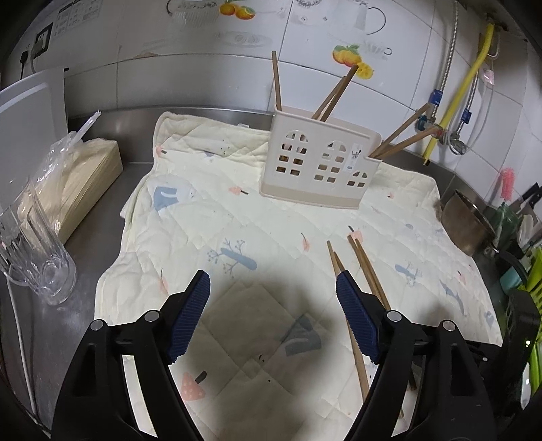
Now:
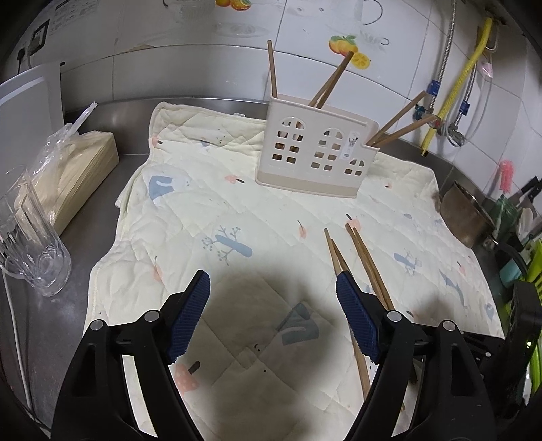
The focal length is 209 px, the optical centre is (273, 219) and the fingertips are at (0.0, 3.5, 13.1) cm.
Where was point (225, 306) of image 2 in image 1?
[230, 318]
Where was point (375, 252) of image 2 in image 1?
[376, 263]
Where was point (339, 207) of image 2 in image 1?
[342, 218]
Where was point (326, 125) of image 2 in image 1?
[330, 137]
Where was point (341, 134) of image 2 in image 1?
[344, 147]
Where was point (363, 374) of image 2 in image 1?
[363, 382]
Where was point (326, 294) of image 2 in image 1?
[328, 306]
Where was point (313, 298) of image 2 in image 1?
[316, 310]
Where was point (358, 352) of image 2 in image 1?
[358, 361]
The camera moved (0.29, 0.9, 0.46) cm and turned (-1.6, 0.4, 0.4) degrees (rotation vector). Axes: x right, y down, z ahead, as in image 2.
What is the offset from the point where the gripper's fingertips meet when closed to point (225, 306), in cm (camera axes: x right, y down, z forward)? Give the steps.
Match in image 1: (230, 318)
Lens distortion: small
With the camera's turn undone = (230, 318) rotated by (1.6, -0.4, -0.4) degrees = (230, 311)
Disparity in x = 230 − 225 = 5 px, too small to triangulate
Estimated depth ≈ 18.1 cm
Right of the camera ≈ -4.5 cm
Down from the camera ≈ 8.2 cm
Offset = (right, down, depth) − fingertips = (-4.5, 8.2, 18.1) − (0.0, 3.5, 13.1) = (-4.5, 4.7, 5.0) cm
Between the fingers? no
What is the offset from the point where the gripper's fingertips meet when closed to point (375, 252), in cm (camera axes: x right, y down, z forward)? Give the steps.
Match in image 1: (376, 263)
Lens distortion: too large to triangulate
Estimated depth ≈ 27.4 cm
Right of the camera ≈ 14.8 cm
Down from the camera ≈ 4.8 cm
Offset = (right, down, depth) − fingertips = (14.8, 4.8, 27.4) − (0.0, 3.5, 13.1) = (14.8, 1.3, 14.3) cm
Between the fingers? no
